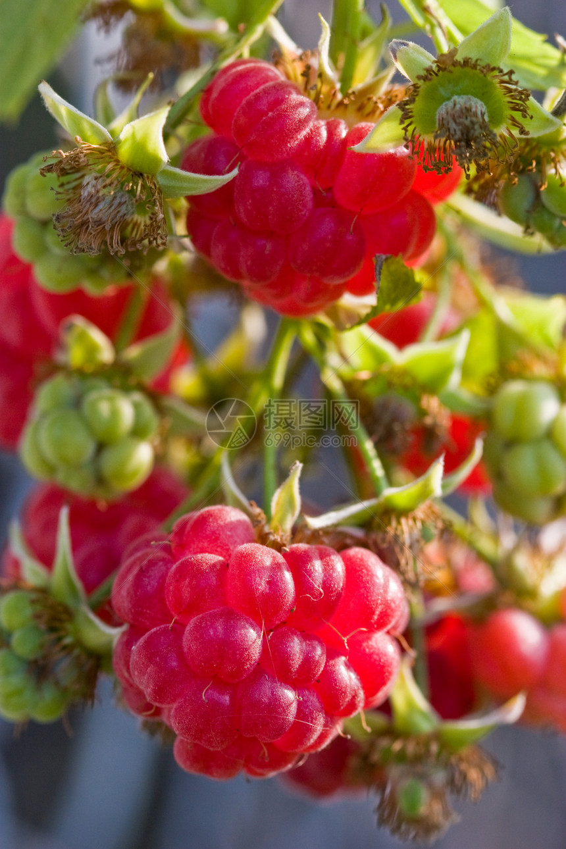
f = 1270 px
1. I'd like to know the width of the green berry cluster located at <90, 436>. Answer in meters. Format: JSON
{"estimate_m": 0.010}
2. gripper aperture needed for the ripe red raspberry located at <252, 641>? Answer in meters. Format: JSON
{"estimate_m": 0.017}
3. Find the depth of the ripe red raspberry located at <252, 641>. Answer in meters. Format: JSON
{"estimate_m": 0.078}
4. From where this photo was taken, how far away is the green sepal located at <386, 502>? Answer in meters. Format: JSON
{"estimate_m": 0.091}
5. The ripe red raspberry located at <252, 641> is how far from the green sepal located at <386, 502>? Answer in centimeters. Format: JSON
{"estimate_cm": 1.7}
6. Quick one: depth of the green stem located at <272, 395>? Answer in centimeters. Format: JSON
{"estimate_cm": 9.8}
